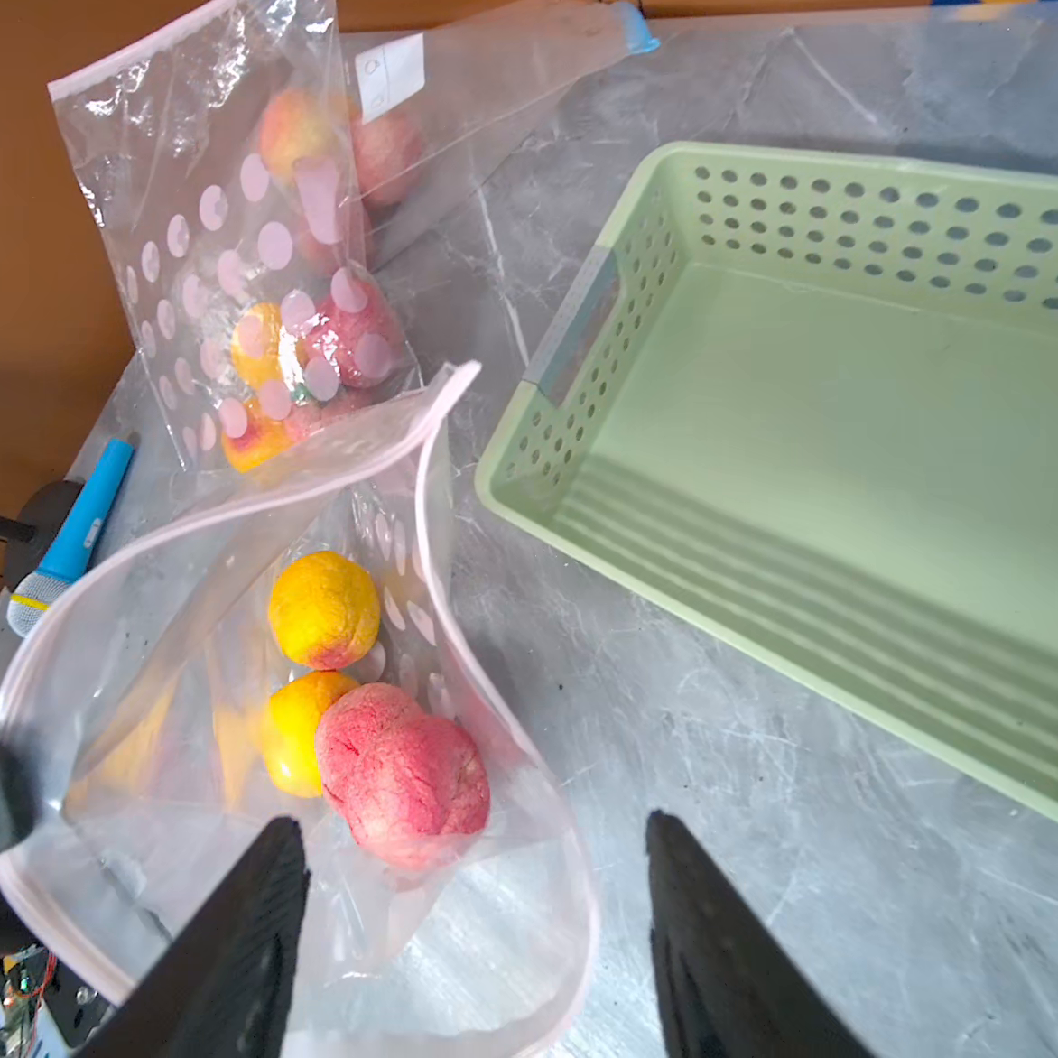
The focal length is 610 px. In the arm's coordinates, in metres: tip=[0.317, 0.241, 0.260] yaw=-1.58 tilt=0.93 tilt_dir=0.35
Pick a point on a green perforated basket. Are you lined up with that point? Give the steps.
Green perforated basket: at (945, 423)
Where the gripper would land if lowered vertically: (687, 798)
Offset right in the image ≈ 0.141 m
Offset up in the image ≈ 0.159 m
Image right, in the arm's axes = (cos(yaw), sin(yaw)) = (cos(-1.58), sin(-1.58)) = (-0.009, -1.000)
Image up, in the arm's axes = (-sin(yaw), cos(yaw)) = (1.000, -0.009)
Move = offset right × image right + offset up × image up = 0.141 × (-0.009, -1.000) + 0.159 × (1.000, -0.009) = (0.158, -0.142) m
Target = tip + move = (0.317, 0.241) + (0.158, -0.142) = (0.475, 0.099) m
Length of the move = √(0.158² + (-0.142)²) = 0.212 m
Lined up (within 0.02 m)? 0.212 ≥ 0.02, so no
